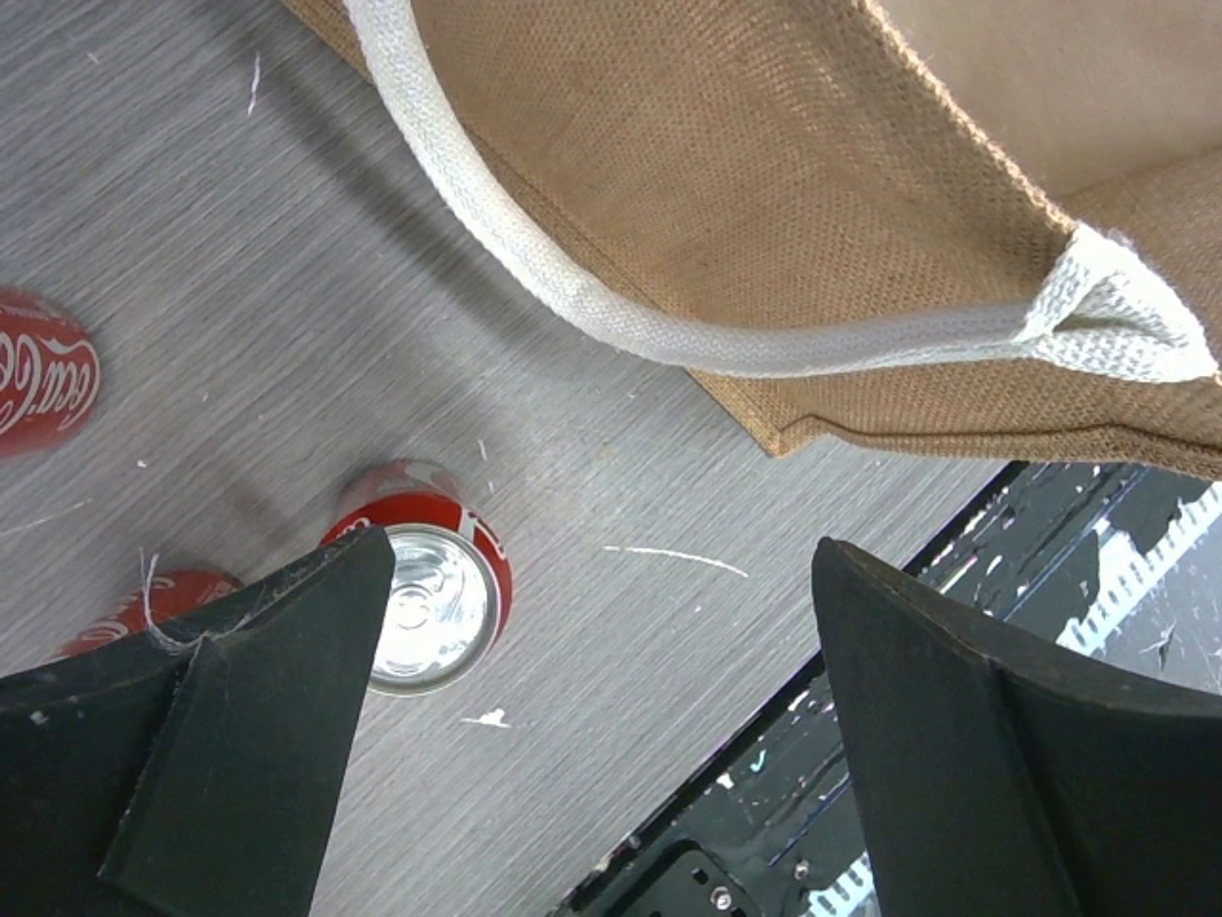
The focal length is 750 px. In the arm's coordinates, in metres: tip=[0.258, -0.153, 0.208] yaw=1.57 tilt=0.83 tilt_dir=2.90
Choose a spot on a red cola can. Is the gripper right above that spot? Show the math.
Red cola can: pixel (48, 358)
Where the gripper would land: (490, 461)
Offset right in the picture ~ -0.151 m
Offset up in the picture ~ 0.040 m
Picture right, in the arm's axes = (cos(yaw), sin(yaw)) = (cos(1.57), sin(1.57)) = (0.001, 1.000)
Picture up, in the arm's axes = (-sin(yaw), cos(yaw)) = (-1.000, 0.001)
Move = offset right * picture right + offset up * picture up = -0.151 * (0.001, 1.000) + 0.040 * (-1.000, 0.001) = (-0.040, -0.151) m
Goal = tip + move = (0.258, -0.153) + (-0.040, -0.151) = (0.218, -0.304) m
Length of the move = sqrt((-0.040)**2 + (-0.151)**2) = 0.156 m
Lined up (within 0.02 m)? 0.156 >= 0.02, so no
